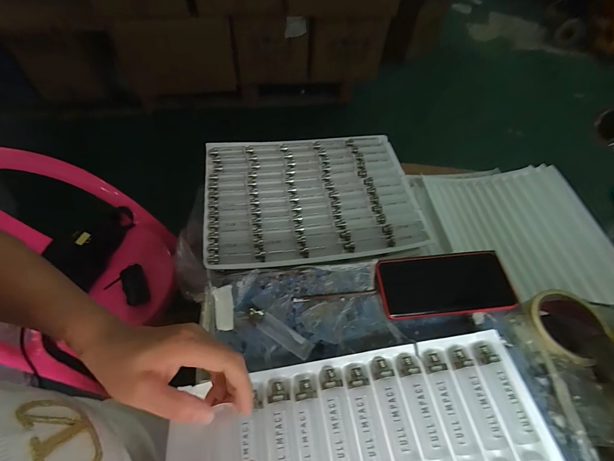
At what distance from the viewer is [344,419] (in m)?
0.281

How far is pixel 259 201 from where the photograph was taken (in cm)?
66.7

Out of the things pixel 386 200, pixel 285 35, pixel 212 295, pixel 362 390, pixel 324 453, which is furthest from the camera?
pixel 285 35

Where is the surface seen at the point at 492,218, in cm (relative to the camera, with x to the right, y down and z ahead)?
(50.1, -3.3, 83.3)

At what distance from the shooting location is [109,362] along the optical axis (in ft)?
0.727

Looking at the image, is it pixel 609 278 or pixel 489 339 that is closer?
pixel 489 339

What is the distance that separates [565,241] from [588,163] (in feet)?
2.990

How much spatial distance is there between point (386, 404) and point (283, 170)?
54.8cm

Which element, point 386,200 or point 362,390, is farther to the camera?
point 386,200

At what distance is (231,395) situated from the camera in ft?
0.777

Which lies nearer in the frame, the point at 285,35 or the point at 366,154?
the point at 366,154

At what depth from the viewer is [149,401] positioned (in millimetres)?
210

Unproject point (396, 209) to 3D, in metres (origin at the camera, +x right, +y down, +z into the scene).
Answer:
(0.194, -0.045, 0.664)

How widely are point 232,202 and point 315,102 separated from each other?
4.170 ft

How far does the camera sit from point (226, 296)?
0.390 meters

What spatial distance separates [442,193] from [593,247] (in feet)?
1.322

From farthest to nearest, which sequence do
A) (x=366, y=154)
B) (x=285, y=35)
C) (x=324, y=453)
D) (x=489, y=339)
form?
(x=285, y=35) > (x=366, y=154) > (x=489, y=339) > (x=324, y=453)

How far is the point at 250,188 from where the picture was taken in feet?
2.256

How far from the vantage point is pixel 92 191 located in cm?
83.4

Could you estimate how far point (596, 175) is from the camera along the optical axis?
1.424m

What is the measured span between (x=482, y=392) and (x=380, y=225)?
1.272 ft

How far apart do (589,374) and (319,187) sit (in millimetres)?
527

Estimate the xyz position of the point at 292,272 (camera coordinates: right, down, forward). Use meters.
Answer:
(-0.020, 0.056, 0.408)
